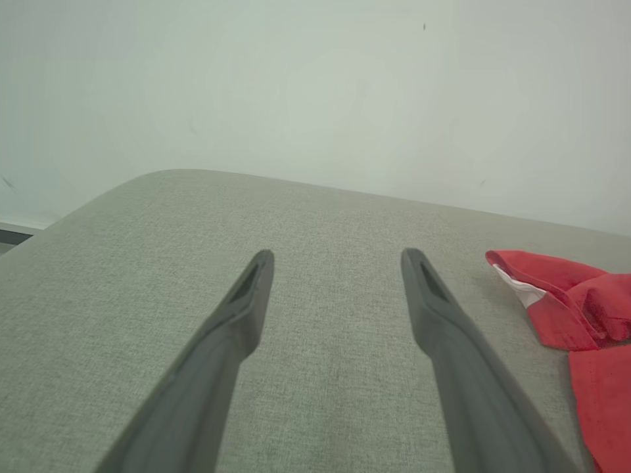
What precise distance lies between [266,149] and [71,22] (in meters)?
0.422

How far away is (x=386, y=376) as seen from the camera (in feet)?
0.689

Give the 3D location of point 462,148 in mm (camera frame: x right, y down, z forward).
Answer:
(288, -174, 612)

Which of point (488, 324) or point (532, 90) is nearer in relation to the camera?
point (488, 324)

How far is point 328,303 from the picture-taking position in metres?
0.261

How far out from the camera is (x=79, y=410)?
17.8cm

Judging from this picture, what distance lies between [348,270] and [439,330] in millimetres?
221

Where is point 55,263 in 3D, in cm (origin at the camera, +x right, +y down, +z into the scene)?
(-23.5, 2.4, 29.0)

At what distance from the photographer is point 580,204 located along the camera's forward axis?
0.627 m

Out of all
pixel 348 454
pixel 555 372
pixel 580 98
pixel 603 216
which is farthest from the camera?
pixel 603 216

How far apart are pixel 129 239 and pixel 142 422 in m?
0.311

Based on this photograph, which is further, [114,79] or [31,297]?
[114,79]

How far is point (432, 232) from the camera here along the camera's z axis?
1.236ft

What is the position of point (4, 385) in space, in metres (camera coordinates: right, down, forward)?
(-0.188, 0.090, 0.187)

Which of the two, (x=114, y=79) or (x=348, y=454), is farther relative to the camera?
(x=114, y=79)

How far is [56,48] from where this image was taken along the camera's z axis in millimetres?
624

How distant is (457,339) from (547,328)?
232mm

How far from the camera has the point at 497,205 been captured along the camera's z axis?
0.651 metres

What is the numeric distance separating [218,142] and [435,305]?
0.665 meters

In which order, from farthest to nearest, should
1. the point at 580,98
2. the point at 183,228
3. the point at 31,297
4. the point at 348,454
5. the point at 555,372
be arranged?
the point at 580,98 > the point at 183,228 > the point at 31,297 > the point at 555,372 > the point at 348,454

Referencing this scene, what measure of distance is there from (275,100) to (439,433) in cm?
59.8

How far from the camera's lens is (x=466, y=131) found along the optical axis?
0.597 metres

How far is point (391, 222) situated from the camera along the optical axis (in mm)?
392
